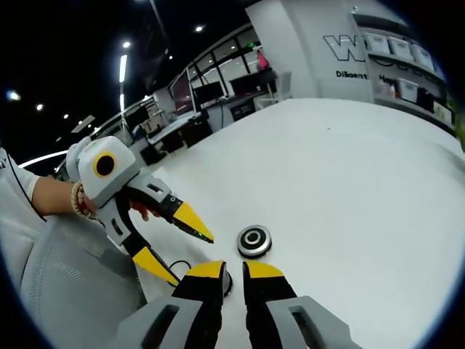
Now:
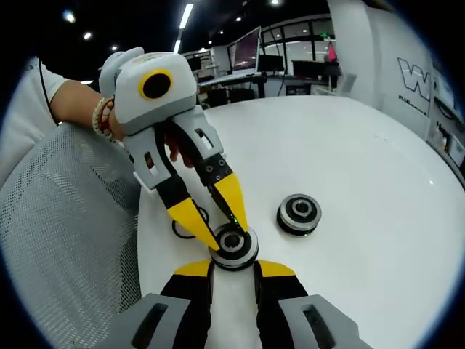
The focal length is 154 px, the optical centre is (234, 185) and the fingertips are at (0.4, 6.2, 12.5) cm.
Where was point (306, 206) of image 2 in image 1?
[255, 234]
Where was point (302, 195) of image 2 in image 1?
[252, 226]
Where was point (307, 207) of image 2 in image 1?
[257, 235]
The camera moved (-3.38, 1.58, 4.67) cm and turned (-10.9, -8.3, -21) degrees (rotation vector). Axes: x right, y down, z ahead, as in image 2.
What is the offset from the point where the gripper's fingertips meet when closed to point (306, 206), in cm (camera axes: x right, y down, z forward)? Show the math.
In image 1: (255, 234)
Lens distortion: too large to triangulate
Depth by eye ≈ 13.3 cm
Right of the camera ≈ 6.8 cm
Down from the camera ≈ 2.0 cm
From the fingertips = (right, down, depth) - fingertips = (6.8, 2.0, 13.3) - (0.4, 6.2, 12.5) = (6.4, -4.2, 0.8) cm
If I closed now, would that point be between the fingertips? no
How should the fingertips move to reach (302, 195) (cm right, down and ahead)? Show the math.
In image 1: (252, 226)
Lens distortion: too large to triangulate
Depth by eye ≈ 14.6 cm
Right of the camera ≈ 7.0 cm
Down from the camera ≈ 1.0 cm
From the fingertips = (right, down, depth) - fingertips = (7.0, 1.0, 14.6) - (0.4, 6.2, 12.5) = (6.6, -5.2, 2.1) cm
If I closed now, would that point be between the fingertips? no
